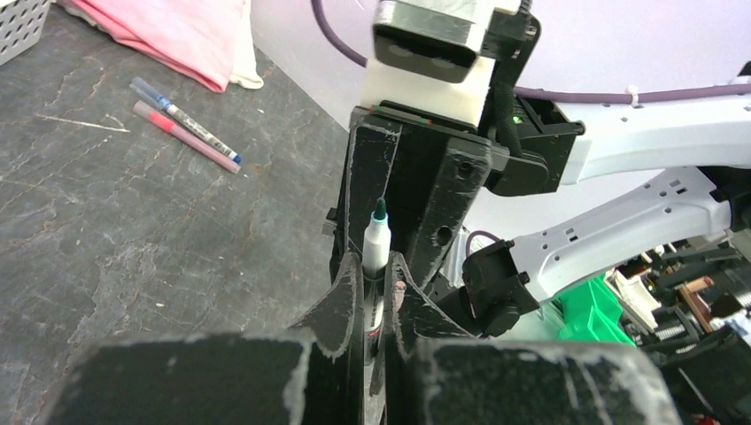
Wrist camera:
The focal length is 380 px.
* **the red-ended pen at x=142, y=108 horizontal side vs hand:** left
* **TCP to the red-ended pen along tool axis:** 25 cm
